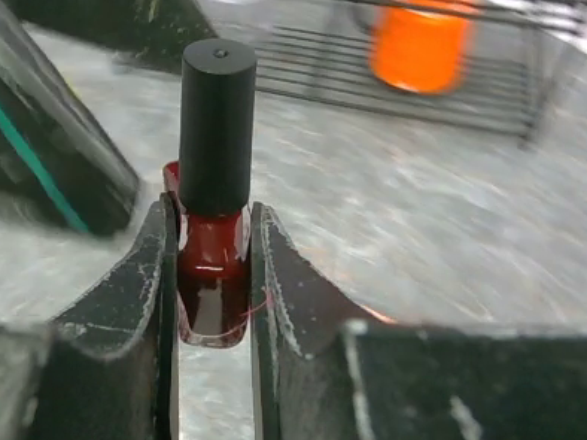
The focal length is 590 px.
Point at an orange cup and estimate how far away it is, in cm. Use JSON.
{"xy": [420, 41], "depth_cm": 54.3}
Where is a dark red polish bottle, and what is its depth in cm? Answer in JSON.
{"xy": [209, 178], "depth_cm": 11.9}
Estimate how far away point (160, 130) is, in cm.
58.9
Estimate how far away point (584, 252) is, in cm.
47.6
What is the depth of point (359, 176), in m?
0.54
